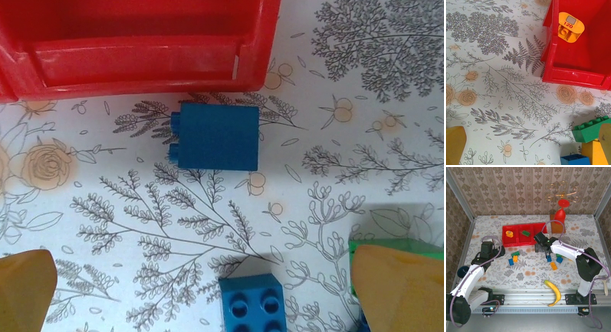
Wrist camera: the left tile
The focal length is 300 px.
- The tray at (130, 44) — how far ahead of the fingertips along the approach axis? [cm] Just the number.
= 7
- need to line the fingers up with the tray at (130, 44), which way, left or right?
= left
